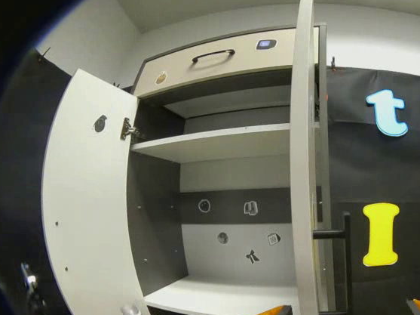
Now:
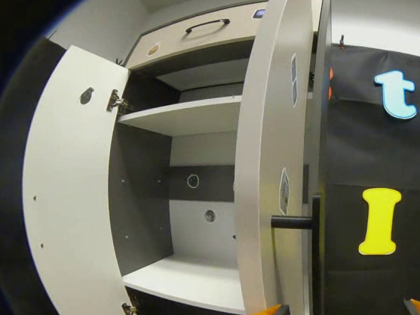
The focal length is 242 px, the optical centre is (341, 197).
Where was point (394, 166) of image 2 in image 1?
[391, 181]
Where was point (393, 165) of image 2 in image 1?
[389, 181]
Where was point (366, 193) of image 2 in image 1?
[366, 209]
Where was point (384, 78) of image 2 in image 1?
[376, 98]
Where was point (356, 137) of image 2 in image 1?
[353, 156]
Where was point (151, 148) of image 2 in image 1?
[160, 175]
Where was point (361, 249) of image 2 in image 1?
[365, 261]
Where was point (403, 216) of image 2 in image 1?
[402, 227]
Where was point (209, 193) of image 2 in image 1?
[221, 217]
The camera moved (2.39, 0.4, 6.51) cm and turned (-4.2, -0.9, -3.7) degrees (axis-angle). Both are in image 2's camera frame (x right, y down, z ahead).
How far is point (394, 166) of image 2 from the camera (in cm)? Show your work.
Match in image 1: (391, 181)
Lens distortion: too large to triangulate
Estimated depth ~ 104.3 cm
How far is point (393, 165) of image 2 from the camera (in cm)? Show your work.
Match in image 1: (389, 181)
Lens distortion: too large to triangulate
Estimated depth ~ 104.2 cm
